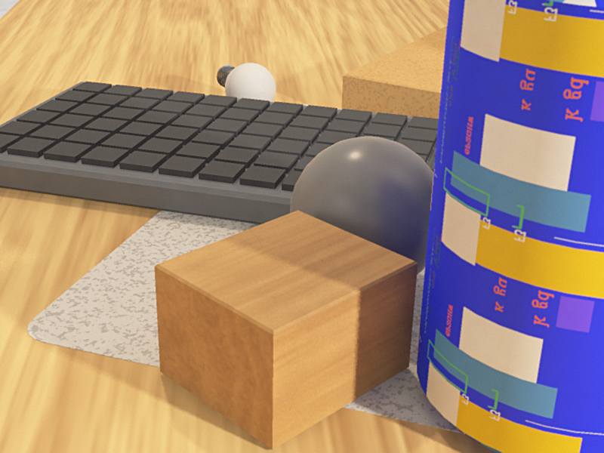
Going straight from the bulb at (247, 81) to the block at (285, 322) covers 28.6 cm.
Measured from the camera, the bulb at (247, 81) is 50.1 cm away.
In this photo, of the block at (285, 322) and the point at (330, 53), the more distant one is the point at (330, 53).
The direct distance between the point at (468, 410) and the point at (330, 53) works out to 44.6 cm.
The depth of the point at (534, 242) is 21.4 cm.
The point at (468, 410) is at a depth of 24.5 cm.
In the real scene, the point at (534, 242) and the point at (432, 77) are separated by 30.3 cm, point to point.
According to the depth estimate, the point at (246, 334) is 24.1 cm from the camera.
